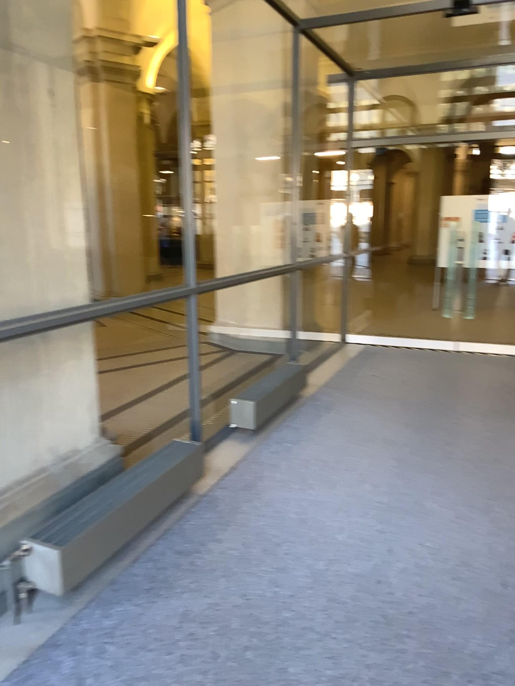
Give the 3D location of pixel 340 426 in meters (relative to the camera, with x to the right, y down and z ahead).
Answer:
(0.64, 0.69, 4.32)

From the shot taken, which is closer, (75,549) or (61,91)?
(75,549)

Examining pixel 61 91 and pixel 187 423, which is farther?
pixel 187 423

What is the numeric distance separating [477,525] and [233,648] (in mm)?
1473

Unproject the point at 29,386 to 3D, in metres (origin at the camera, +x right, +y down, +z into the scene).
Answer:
(-1.18, 0.26, 2.95)

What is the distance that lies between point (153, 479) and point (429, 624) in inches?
56.7

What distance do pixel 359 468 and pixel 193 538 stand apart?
4.06 feet

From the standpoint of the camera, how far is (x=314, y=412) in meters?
4.61

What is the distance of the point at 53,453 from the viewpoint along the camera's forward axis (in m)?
3.12

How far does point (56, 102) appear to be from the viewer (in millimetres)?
2984

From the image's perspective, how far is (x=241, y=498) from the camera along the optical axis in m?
3.20

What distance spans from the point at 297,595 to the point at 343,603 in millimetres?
189

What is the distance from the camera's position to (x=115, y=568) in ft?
8.43

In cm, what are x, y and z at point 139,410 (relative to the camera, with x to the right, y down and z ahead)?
(-96, 61, 465)

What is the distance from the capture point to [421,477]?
344 cm

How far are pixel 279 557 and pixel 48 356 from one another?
1587 millimetres

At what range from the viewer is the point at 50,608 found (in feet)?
7.61

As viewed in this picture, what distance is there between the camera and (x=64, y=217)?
10.3 feet

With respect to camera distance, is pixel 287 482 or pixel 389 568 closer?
pixel 389 568

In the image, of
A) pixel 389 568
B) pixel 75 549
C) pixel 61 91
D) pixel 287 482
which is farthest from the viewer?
pixel 287 482

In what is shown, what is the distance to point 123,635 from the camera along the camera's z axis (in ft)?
7.07

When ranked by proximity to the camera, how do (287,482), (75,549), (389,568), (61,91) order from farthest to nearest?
(287,482) → (61,91) → (389,568) → (75,549)

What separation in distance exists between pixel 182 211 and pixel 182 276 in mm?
389
